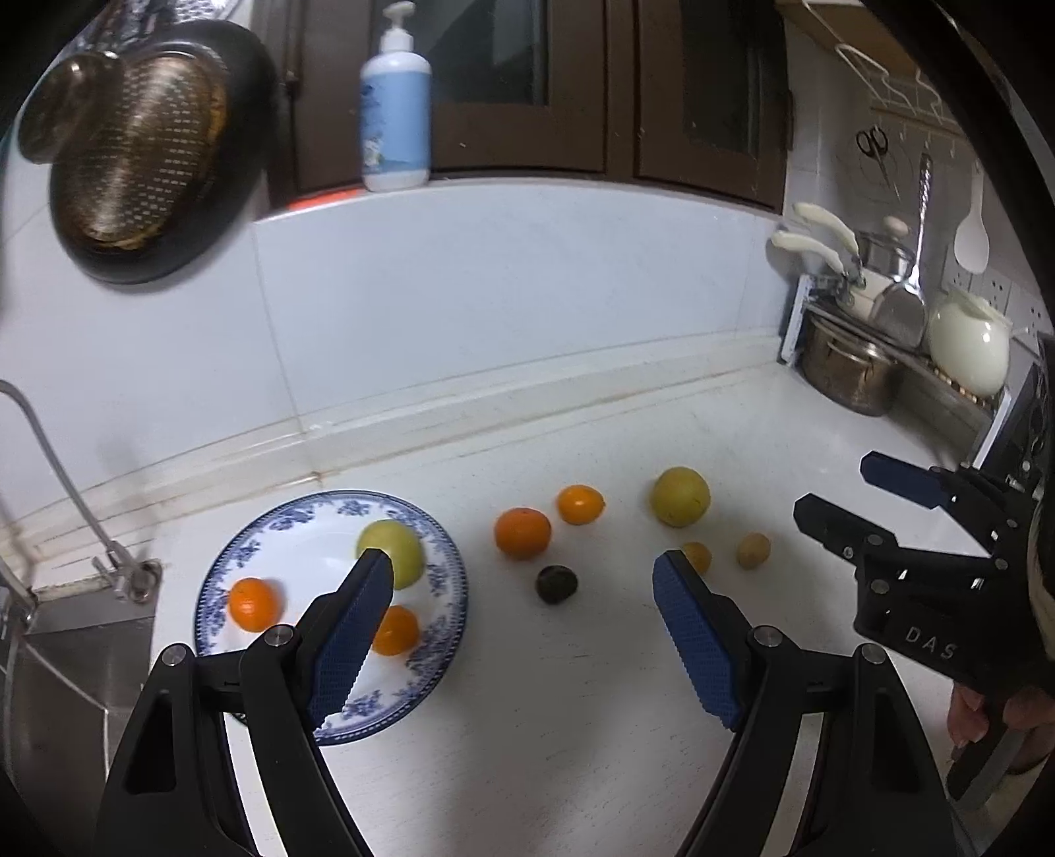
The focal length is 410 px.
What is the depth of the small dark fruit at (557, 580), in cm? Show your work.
Real size: about 2.6 cm
Opposite edges: (541, 598), (569, 569)
Size in pixels = sqrt((569 - 541)^2 + (598 - 569)^2) = 40 px
Distance = focal length * real size / size in pixels = 410 * 2.6 / 40 = 26.6 cm
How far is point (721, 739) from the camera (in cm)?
16.4
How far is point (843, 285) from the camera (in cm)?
43.5
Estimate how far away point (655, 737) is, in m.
0.173
